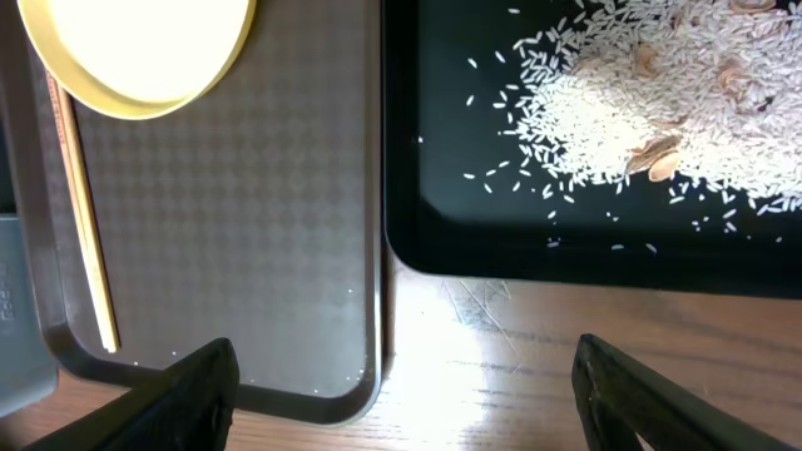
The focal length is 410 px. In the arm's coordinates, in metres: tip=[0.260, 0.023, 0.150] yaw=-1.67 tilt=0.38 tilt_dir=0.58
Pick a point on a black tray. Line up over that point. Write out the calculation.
Black tray: at (466, 232)
Spot straight below the gripper: (461, 246)
Offset right in the picture ≈ 0.003 m
Offset up in the picture ≈ 0.008 m
Picture right, in the arm's axes = (cos(yaw), sin(yaw)) = (cos(-1.67), sin(-1.67)) = (-0.099, -0.995)
Picture up, in the arm's axes = (-sin(yaw), cos(yaw)) = (0.995, -0.099)
Move = offset right × picture right + offset up × picture up = 0.003 × (-0.099, -0.995) + 0.008 × (0.995, -0.099) = (0.008, -0.004) m
Goal = tip + move = (0.260, 0.023) + (0.008, -0.004) = (0.268, 0.019) m
Distance to move = √(0.008² + (-0.004)²) = 0.009 m
Lined up before the move (within 0.02 m)? 0.009 < 0.02, so yes
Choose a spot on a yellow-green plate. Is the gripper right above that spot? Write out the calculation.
Yellow-green plate: at (138, 54)
Spot straight below the gripper: (461, 246)
Offset right in the picture ≈ -0.227 m
Offset up in the picture ≈ 0.126 m
Picture right, in the arm's axes = (cos(yaw), sin(yaw)) = (cos(-1.67), sin(-1.67)) = (-0.099, -0.995)
Picture up, in the arm's axes = (-sin(yaw), cos(yaw)) = (0.995, -0.099)
Move = offset right × picture right + offset up × picture up = -0.227 × (-0.099, -0.995) + 0.126 × (0.995, -0.099) = (0.148, 0.213) m
Goal = tip + move = (0.260, 0.023) + (0.148, 0.213) = (0.408, 0.236) m
Distance to move = √(0.148² + 0.213²) = 0.259 m
Lined up (within 0.02 m)? 0.259 ≥ 0.02, so no
